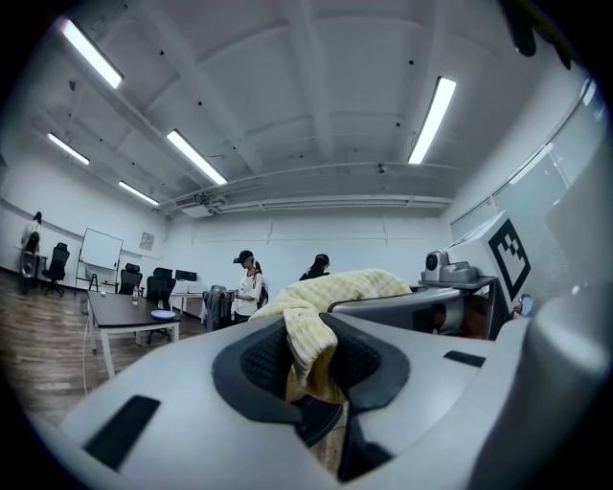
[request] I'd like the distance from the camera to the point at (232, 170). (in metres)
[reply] 2.9m
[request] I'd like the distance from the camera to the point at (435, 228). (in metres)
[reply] 2.5m
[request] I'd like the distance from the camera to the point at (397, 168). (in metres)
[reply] 2.5m
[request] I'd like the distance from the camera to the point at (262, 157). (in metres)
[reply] 2.7m
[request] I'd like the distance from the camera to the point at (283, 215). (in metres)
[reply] 3.2m
